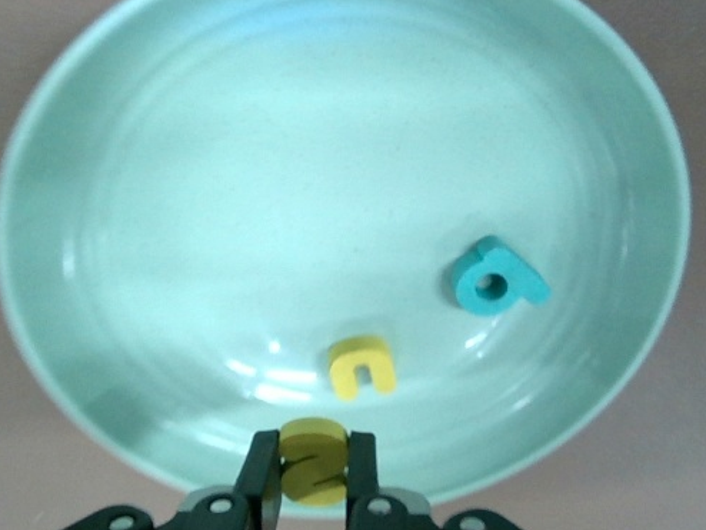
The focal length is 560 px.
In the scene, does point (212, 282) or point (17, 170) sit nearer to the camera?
point (17, 170)

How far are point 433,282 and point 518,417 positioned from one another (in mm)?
67

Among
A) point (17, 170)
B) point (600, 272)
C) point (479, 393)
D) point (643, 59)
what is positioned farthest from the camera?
point (479, 393)

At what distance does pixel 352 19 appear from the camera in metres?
0.140

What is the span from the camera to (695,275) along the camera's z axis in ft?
0.649

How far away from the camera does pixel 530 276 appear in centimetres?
18.0

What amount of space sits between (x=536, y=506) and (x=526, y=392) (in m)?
0.094

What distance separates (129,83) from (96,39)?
0.068 feet

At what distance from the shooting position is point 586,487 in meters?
0.261

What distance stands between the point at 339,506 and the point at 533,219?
0.348ft

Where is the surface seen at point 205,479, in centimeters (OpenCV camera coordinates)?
(-5.6, 8.1, 20.7)

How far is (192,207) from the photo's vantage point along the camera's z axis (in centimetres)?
16.8

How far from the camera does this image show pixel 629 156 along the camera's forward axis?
15.3cm

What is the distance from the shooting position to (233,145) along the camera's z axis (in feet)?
0.519

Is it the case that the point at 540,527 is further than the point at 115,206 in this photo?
Yes

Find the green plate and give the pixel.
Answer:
[109,92]

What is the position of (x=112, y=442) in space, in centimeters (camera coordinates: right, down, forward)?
(-8.2, 6.0, 18.7)

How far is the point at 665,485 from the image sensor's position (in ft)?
0.865
